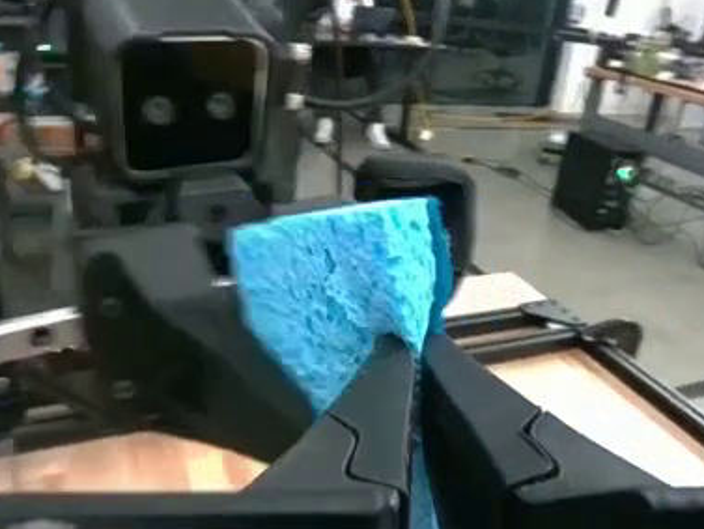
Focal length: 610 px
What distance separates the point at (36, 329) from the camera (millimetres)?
Approximately 170 mm
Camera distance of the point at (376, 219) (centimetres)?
Approximately 10.3 cm
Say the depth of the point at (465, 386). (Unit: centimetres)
Approximately 8.2 cm
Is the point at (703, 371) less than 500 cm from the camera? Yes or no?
Yes
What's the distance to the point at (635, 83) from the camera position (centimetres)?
Approximately 333.4 cm
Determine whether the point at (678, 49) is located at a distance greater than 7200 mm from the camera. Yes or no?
No
